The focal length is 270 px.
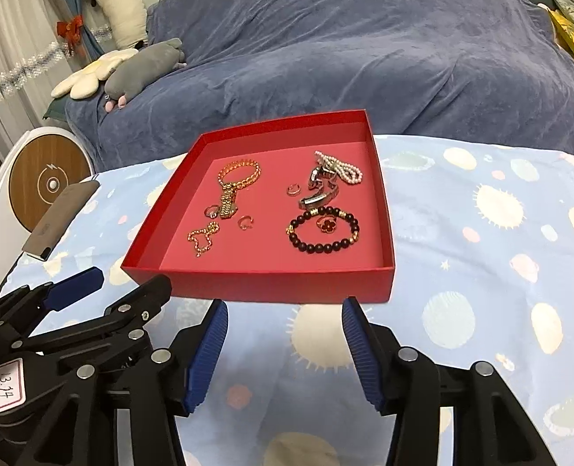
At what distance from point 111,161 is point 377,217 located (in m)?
1.198

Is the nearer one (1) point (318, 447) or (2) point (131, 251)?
(1) point (318, 447)

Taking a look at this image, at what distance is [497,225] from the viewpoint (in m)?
0.216

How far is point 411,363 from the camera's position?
70 mm

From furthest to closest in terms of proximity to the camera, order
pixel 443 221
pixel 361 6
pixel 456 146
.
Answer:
pixel 361 6 → pixel 456 146 → pixel 443 221

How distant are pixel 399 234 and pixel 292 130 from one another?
0.204 metres

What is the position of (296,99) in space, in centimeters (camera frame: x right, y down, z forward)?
(2.7, -38.6, 71.9)

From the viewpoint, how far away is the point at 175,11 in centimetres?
102.4

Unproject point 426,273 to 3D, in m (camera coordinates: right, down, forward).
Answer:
(0.118, 0.035, 0.207)

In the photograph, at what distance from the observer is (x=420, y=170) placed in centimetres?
28.8

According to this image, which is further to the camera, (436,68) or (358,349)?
(436,68)

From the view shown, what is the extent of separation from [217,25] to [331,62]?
2.593 feet

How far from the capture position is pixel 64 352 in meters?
0.071

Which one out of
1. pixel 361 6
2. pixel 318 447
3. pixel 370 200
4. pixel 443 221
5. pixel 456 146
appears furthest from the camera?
pixel 361 6

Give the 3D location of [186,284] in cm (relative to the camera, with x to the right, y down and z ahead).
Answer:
(-8.6, 4.4, 21.9)

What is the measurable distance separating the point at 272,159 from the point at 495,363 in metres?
0.348

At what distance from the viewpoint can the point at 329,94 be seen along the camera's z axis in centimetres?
68.7

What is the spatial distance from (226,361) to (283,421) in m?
0.068

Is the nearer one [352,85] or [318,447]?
[318,447]

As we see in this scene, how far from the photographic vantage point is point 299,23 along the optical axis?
0.844m

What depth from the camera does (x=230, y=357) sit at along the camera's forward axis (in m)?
0.197

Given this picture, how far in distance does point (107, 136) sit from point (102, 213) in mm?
813

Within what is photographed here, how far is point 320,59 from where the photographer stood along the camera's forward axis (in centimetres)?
67.6
